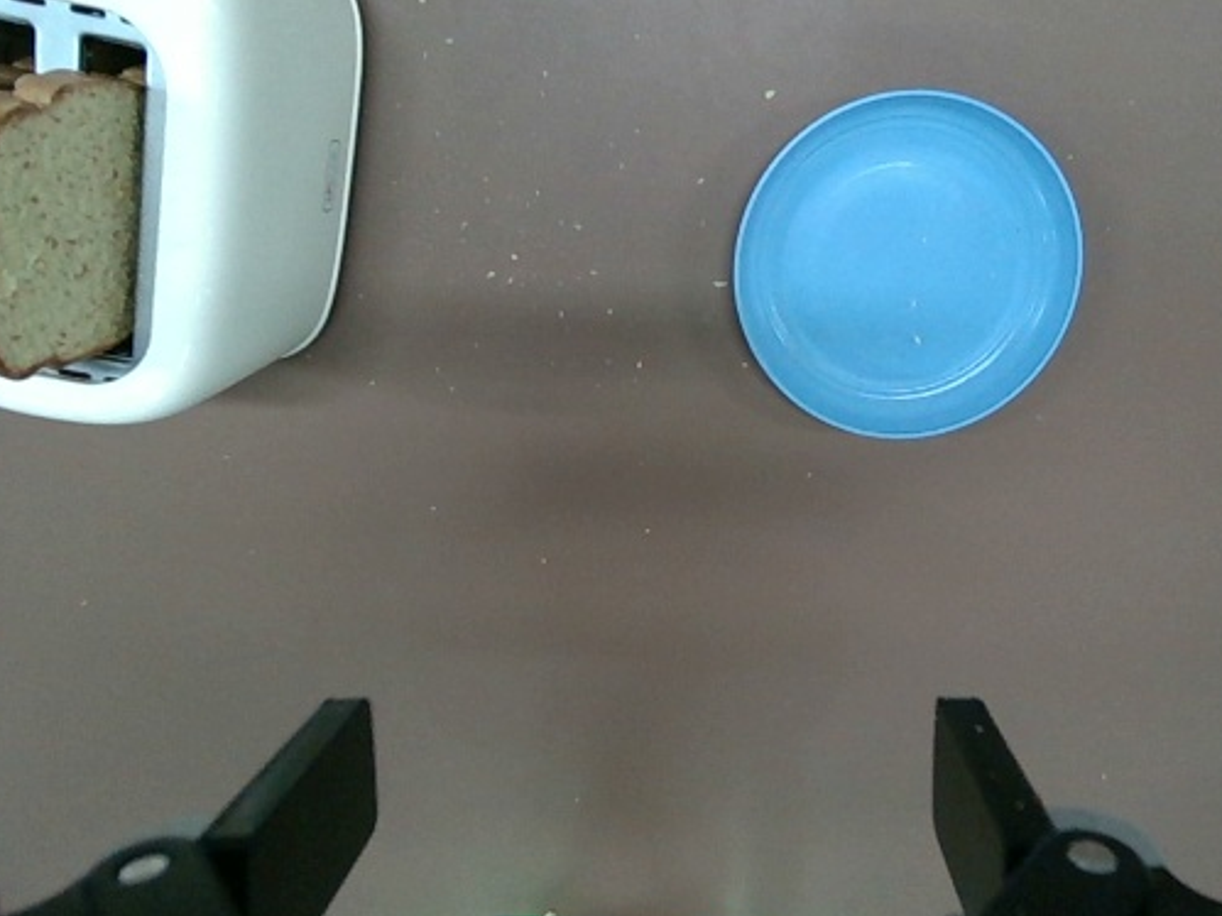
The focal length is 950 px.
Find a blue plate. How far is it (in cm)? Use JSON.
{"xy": [907, 263], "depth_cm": 55.0}
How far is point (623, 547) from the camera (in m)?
0.596
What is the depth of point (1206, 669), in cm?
63.4
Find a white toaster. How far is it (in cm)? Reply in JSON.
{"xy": [248, 128], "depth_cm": 39.0}
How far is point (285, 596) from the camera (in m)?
0.596
